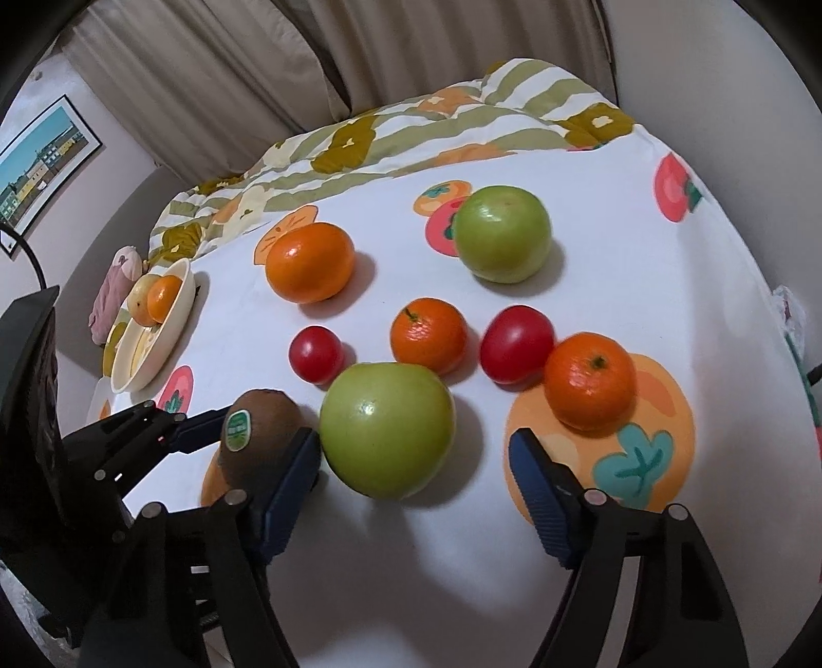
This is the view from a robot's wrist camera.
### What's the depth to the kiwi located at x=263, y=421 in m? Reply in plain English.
0.137 m, roughly.

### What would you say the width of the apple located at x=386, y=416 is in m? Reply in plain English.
Somewhere near 0.048 m.

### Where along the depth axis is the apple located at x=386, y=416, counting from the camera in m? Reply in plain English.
It's about 0.098 m away.

